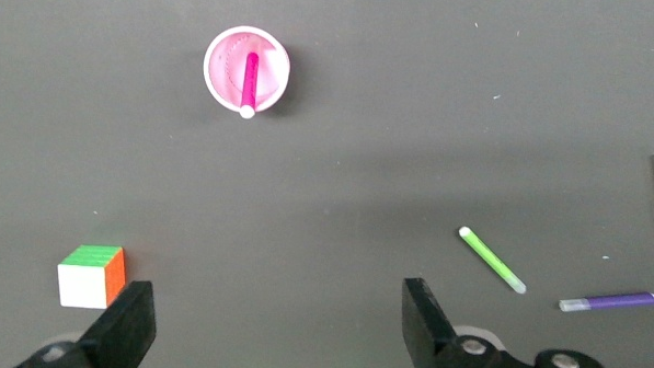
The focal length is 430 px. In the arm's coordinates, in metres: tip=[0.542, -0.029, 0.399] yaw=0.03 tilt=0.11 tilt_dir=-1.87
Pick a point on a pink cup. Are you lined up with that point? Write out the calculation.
Pink cup: at (229, 70)
Spot straight below the gripper: (309, 135)
Error right in the image ≈ -0.099 m
Error up in the image ≈ 0.087 m
Image right, in the arm's axes = (cos(yaw), sin(yaw)) = (cos(0.03), sin(0.03)) = (1.000, 0.030)
Image up, in the arm's axes = (-sin(yaw), cos(yaw)) = (-0.030, 1.000)
Move = error right × image right + error up × image up = -0.099 × (1.000, 0.030) + 0.087 × (-0.030, 1.000) = (-0.102, 0.084) m
Target = tip + move = (0.542, -0.029) + (-0.102, 0.084) = (0.440, 0.055) m
Distance to move = √((-0.102)² + 0.084²) = 0.132 m
Lined up (within 0.02 m)? 0.132 ≥ 0.02, so no
